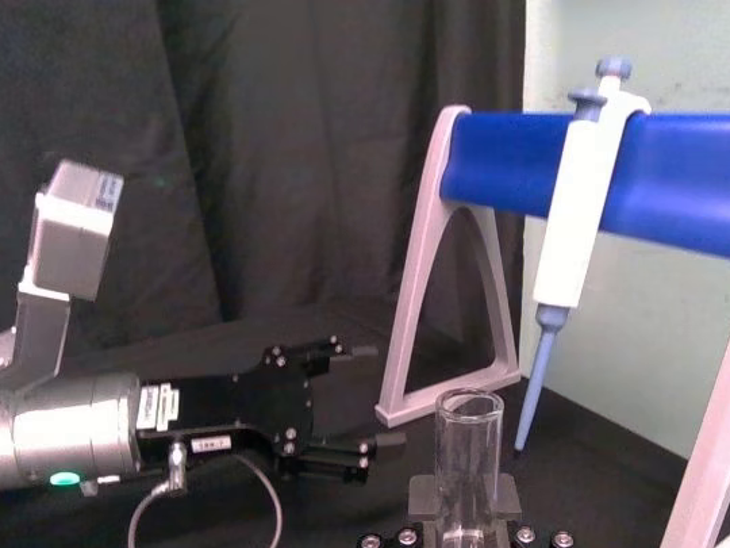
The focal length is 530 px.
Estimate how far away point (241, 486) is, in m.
0.420
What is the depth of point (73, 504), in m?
0.404
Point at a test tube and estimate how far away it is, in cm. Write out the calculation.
Position in the image: (471, 493)
Opposite edges: (436, 493), (496, 494)
Size in pixels = √((496 - 436)² + (494 - 493)²) = 60 px
Actual size ≈ 1.6 cm
Distance = focal length × actual size / size in pixels = 530 × 1.6 / 60 = 14.1 cm
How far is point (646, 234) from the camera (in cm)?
29.3
